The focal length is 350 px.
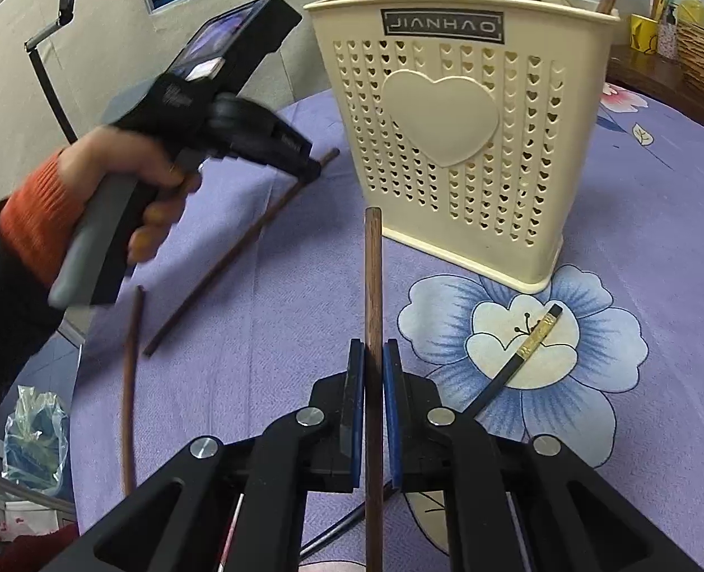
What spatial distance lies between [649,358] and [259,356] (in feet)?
0.74

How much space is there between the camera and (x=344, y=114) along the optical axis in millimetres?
173

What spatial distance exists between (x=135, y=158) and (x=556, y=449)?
206 mm

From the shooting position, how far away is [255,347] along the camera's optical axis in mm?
198

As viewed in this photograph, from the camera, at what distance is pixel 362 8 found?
0.11 meters

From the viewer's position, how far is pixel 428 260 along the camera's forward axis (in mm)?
213

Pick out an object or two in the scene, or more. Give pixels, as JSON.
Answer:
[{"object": "brown chopstick", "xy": [373, 291]}]

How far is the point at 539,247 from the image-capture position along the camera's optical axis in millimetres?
157

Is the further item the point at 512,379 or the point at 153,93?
the point at 512,379

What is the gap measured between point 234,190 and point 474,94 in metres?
0.26

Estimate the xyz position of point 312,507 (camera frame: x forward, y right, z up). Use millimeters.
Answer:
(137, -20, -104)

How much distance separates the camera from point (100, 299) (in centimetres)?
15.4

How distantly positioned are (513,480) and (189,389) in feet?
0.60

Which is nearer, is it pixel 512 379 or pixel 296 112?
pixel 512 379

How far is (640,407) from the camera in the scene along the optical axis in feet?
0.40

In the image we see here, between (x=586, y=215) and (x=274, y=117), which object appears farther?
(x=586, y=215)

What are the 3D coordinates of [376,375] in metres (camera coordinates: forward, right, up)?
(0.117, 0.008, -0.031)

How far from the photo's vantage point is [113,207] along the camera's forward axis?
14.8cm
